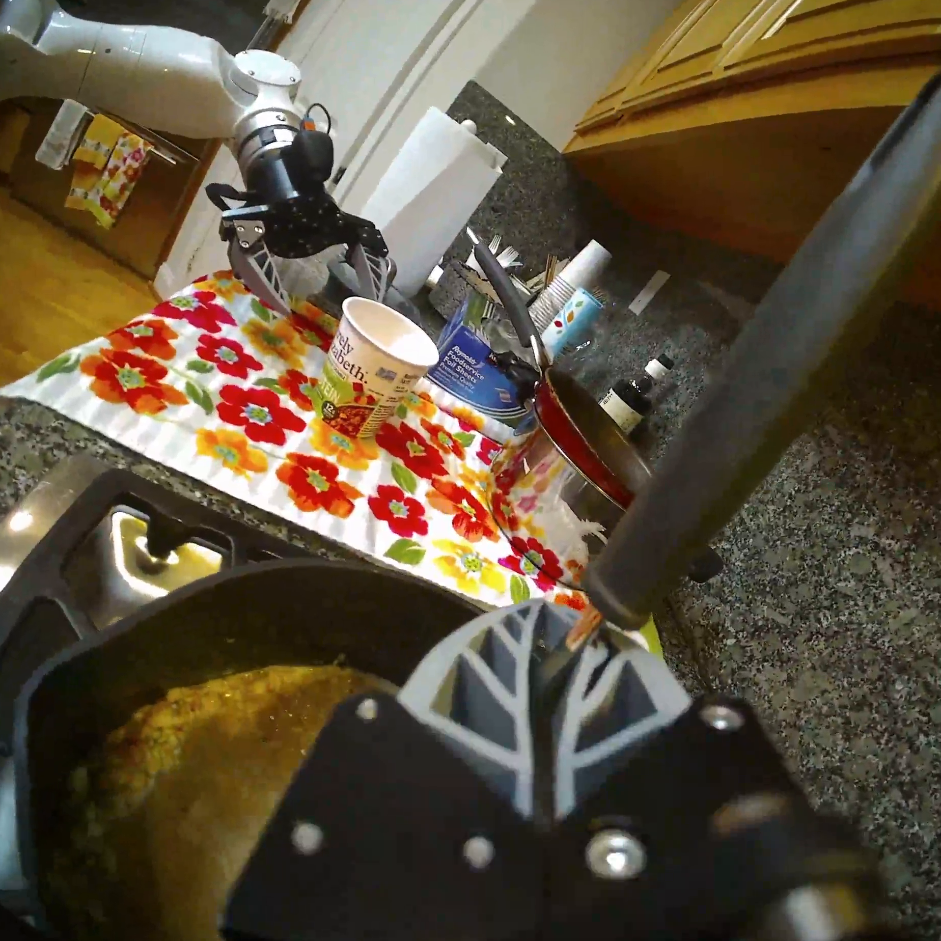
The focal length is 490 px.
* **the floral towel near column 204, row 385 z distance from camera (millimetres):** 342
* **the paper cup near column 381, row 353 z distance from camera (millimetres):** 379
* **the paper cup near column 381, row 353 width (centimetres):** 7.1
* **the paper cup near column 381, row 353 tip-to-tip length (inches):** 4.5
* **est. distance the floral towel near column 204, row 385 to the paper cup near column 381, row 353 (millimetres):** 132
